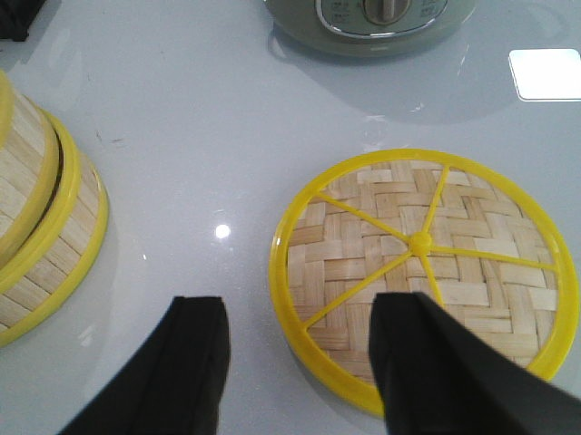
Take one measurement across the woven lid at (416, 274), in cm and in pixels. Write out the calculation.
True span: about 22.1 cm
Opposite edges: (274, 304), (563, 244)
Span in the image = sqrt((563 - 274)^2 + (304 - 244)^2) = 295 px
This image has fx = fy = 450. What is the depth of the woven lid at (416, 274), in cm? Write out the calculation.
Distance from the camera = focal length * true span / span in the image = 450 * 22.1 / 295 = 33.7 cm
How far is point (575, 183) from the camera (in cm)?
39.2
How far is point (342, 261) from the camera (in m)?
0.333
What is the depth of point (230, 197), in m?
0.414
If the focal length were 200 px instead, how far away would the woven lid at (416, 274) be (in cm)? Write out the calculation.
Distance from the camera = focal length * true span / span in the image = 200 * 22.1 / 295 = 15.0 cm
